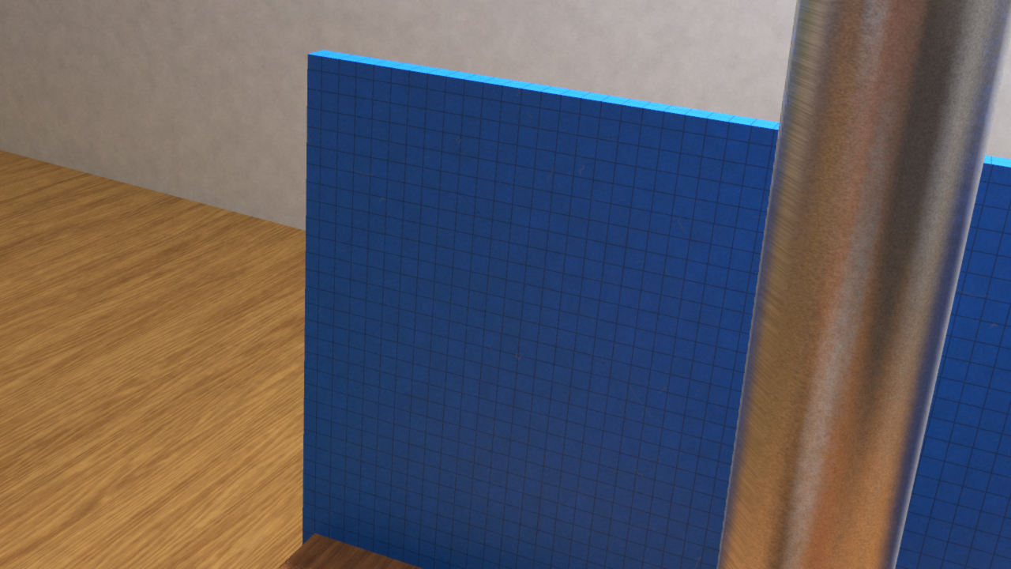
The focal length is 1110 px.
**Question:** Depth estimate for the spot at pixel (134, 334), please.
**Answer:** 116.9 inches

**Question:** From the camera's point of view, which is nearer: the spot at pixel (566, 42) or the spot at pixel (886, 74)?
**Answer:** The spot at pixel (886, 74)

**Question:** Camera-to-spot at pixel (915, 197) range?
**Answer:** 15.3 inches

**Question:** Guess how far the spot at pixel (927, 170) is from the lens.
**Answer:** 15.2 inches

**Question:** please estimate depth for the spot at pixel (79, 65)
**Answer:** 162.2 inches

**Question:** Find the distance between the spot at pixel (815, 8) and the spot at pixel (927, 170).
**Answer:** 2.7 inches

